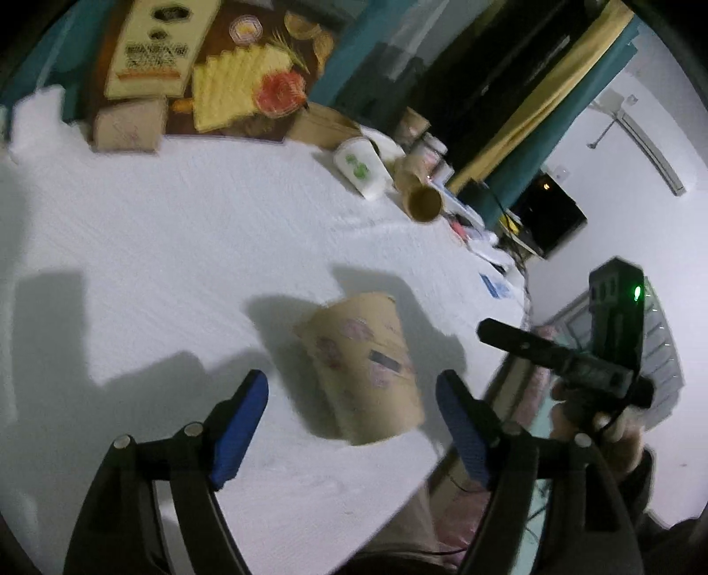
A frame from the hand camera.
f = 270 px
- viewer distance to the white table at (x=154, y=230): 18 cm.
- nearest to cam (pixel (x=390, y=417)|pixel (x=473, y=464)): Pixel (x=473, y=464).
- camera depth of the brown paper cup at (x=364, y=366): 15 cm.
- pixel (x=387, y=448) camera depth: 19 cm.
- true distance the white table at (x=154, y=230) to pixel (x=582, y=335): 251 cm.
- est. distance the brown paper cup at (x=364, y=366) to pixel (x=473, y=464): 8 cm.
- sensor-to-pixel (x=582, y=335) distance: 159 cm.
- pixel (x=377, y=186) depth from viewpoint: 41 cm.
